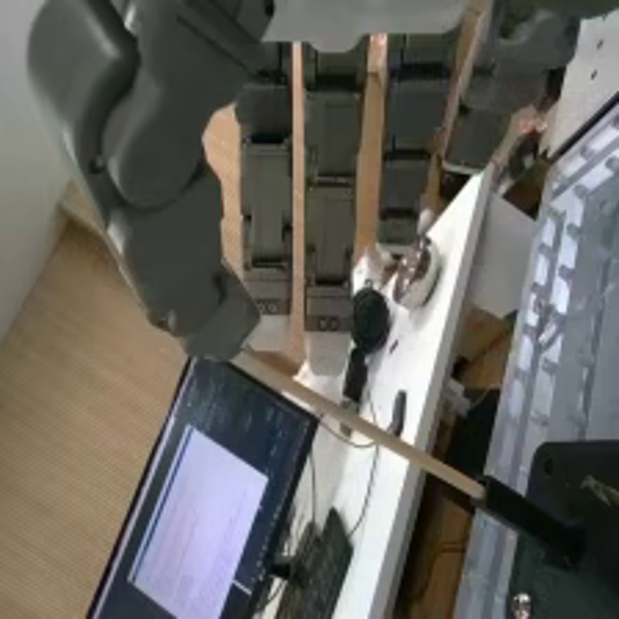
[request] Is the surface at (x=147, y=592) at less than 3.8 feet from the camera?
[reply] yes
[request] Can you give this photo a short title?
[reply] Robot hand above a cluttered desk
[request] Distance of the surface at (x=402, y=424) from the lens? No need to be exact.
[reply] I'd estimate 2 feet.
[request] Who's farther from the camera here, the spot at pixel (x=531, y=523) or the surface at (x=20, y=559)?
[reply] It's the surface at (x=20, y=559).
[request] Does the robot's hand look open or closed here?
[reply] The grey fingers look open, extended and spread apart, though the thumb-like part seems to be against a thin wooden stick.
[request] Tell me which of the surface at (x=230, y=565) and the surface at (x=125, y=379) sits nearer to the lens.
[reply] The surface at (x=230, y=565) is in front.
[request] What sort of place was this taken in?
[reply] It looks like an indoor workspace with a white desk and a light brown floor.
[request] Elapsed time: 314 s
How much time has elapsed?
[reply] 314 seconds
